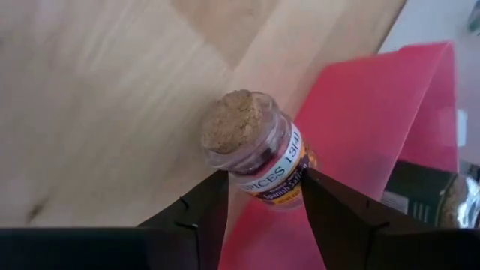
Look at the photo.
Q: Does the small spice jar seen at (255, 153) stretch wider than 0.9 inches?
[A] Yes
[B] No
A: [A]
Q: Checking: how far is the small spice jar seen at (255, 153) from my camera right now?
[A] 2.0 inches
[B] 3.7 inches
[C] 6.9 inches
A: [B]
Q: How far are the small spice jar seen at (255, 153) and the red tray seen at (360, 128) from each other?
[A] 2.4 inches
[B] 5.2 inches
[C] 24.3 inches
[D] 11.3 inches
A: [A]
